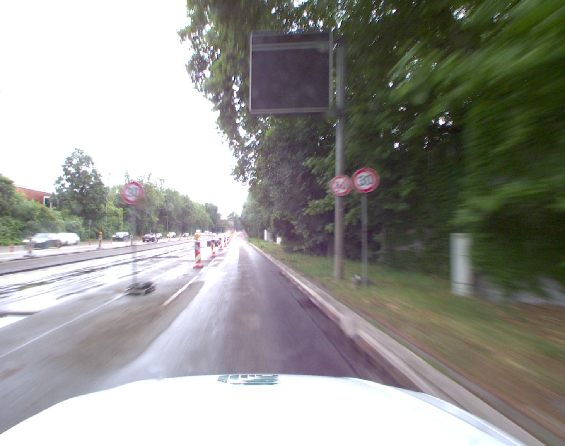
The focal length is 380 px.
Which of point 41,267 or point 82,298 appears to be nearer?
point 82,298

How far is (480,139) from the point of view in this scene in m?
8.40

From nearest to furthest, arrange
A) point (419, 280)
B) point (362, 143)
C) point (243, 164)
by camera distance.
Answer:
point (419, 280) < point (362, 143) < point (243, 164)

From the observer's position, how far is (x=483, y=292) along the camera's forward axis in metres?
8.36

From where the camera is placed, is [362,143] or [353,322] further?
[362,143]

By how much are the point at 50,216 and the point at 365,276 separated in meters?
44.8

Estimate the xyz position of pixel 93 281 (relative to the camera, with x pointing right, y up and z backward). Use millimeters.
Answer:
(-6254, -1914, -11668)

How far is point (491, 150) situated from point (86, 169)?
2495 inches

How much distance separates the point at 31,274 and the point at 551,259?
638 inches

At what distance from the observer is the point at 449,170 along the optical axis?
11.8 m

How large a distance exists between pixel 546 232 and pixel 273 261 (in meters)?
15.1

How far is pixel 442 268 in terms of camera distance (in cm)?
1202

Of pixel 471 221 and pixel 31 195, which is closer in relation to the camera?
pixel 471 221

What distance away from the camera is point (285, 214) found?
23.3 metres

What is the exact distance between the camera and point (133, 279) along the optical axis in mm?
12527

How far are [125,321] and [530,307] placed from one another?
7746mm

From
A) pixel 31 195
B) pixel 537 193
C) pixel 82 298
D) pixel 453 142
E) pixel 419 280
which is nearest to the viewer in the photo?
pixel 537 193

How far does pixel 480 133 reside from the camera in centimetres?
834

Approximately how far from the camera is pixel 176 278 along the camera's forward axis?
43.6ft

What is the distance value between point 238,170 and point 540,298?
2594 centimetres

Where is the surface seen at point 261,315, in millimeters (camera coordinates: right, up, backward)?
(-449, -1756, -7123)

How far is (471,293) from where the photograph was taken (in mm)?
8607

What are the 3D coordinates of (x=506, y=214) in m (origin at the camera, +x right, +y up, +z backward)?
(4.50, 0.16, -8.23)
